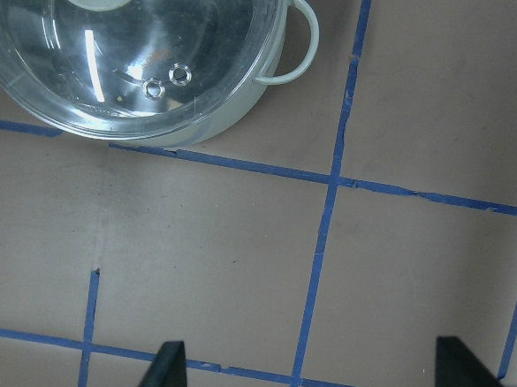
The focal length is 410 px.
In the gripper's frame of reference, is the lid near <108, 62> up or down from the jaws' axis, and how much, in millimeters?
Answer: up: 155
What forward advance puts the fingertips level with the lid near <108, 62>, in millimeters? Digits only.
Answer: 222
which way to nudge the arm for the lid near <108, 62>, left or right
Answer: left
